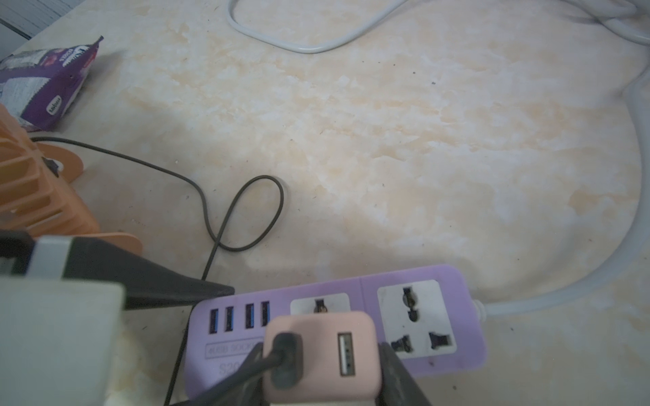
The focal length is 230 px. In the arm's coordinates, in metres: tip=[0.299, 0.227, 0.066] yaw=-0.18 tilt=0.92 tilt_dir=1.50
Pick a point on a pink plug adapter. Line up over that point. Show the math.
Pink plug adapter: pixel (341, 367)
Spot straight below the gripper: (323, 342)
Error right in the picture ≈ 0.009 m
Error up in the picture ≈ -0.005 m
Picture right, in the arm's axes = (cos(yaw), sin(yaw)) = (cos(-0.18), sin(-0.18)) = (0.984, -0.179)
Picture up, in the arm's axes = (-sin(yaw), cos(yaw)) = (0.179, 0.984)
Move = error right × picture right + error up × picture up = 0.009 × (0.984, -0.179) + (-0.005) × (0.179, 0.984) = (0.008, -0.007) m
Goal = tip + move = (0.299, 0.227) + (0.008, -0.007) = (0.307, 0.220) m
Distance to move = √(0.008² + (-0.007)²) = 0.011 m
Lined up before moving (within 0.02 m)? 0.011 < 0.02, so yes
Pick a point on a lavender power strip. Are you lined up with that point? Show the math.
Lavender power strip: pixel (217, 348)
Spot straight below the gripper: (323, 342)
Error right in the picture ≈ -0.058 m
Error up in the picture ≈ -0.004 m
Picture right, in the arm's axes = (cos(yaw), sin(yaw)) = (cos(-0.18), sin(-0.18)) = (0.984, -0.179)
Picture up, in the arm's axes = (-sin(yaw), cos(yaw)) = (0.179, 0.984)
Move = error right × picture right + error up × picture up = -0.058 × (0.984, -0.179) + (-0.004) × (0.179, 0.984) = (-0.058, 0.006) m
Goal = tip + move = (0.299, 0.227) + (-0.058, 0.006) = (0.241, 0.233) m
Distance to move = √((-0.058)² + 0.006²) = 0.058 m
Lined up (within 0.02 m)? 0.058 ≥ 0.02, so no
